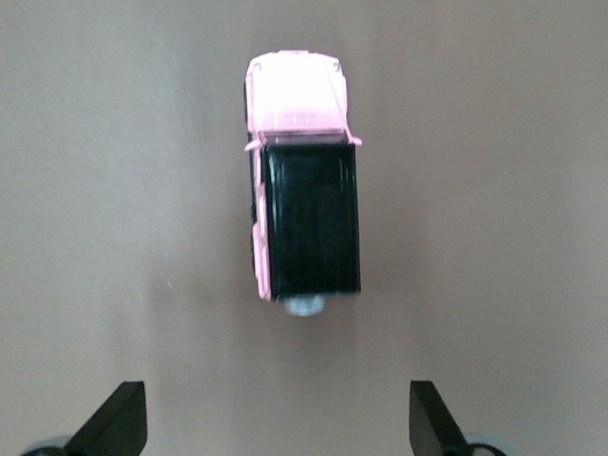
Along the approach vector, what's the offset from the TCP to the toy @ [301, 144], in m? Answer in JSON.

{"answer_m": 0.015}

